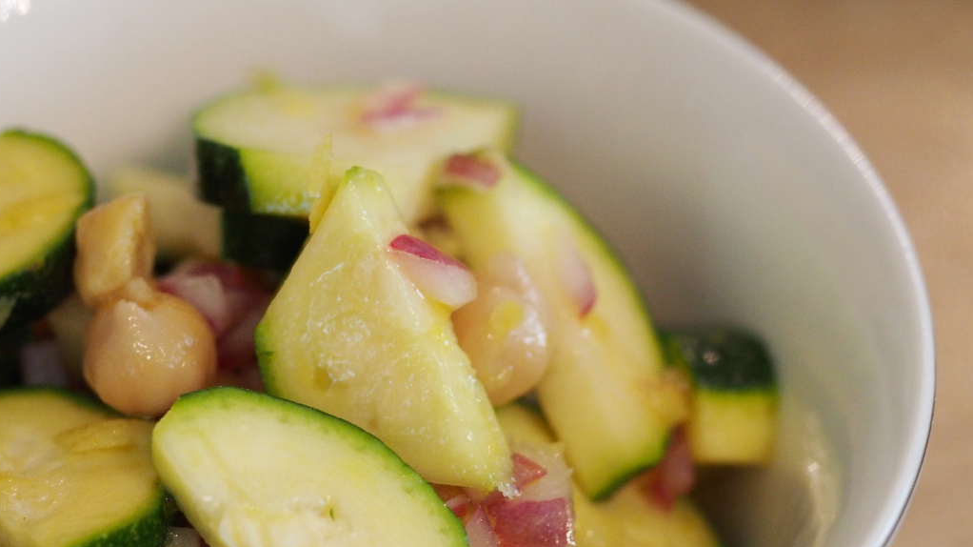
Input: What's the actual width across the whole chickpea at (x=147, y=350) (centimetres)? Reply in plain English.
Output: The whole chickpea at (x=147, y=350): about 1.1 centimetres.
Input: Quick one: depth of the chickpea at (x=505, y=331) (centimetres)? Reply in plain English.
Output: It's roughly 14.2 centimetres from the lens.
Input: How much does the chickpea at (x=505, y=331) measure along its longest side (centimetres)? Reply in plain English.
Output: Best guess, 1.3 centimetres.
